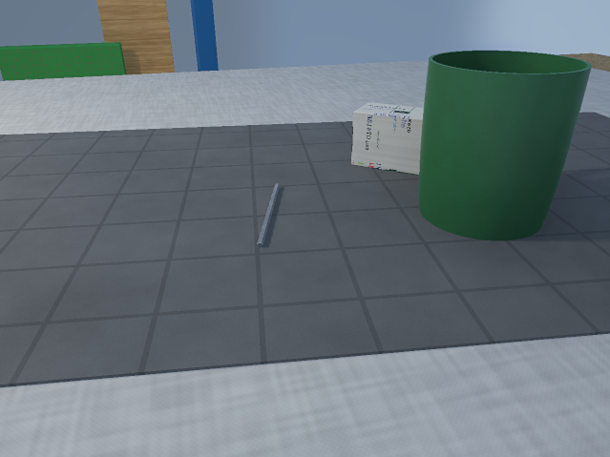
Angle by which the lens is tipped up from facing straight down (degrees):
62
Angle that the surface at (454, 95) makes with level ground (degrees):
90
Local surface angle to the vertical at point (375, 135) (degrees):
0
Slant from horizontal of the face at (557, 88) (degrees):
90
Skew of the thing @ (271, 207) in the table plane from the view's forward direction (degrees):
4
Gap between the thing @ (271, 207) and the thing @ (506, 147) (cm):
8.8
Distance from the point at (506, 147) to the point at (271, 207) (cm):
13.4
